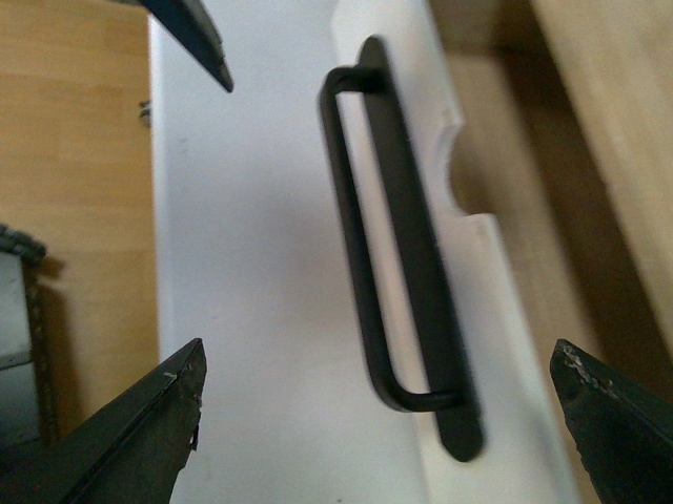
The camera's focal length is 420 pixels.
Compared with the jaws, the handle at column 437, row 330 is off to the right.
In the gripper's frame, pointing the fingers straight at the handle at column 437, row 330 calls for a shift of 0.034 m right and 0.043 m down.
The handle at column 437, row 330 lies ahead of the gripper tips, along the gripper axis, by 0.059 m.
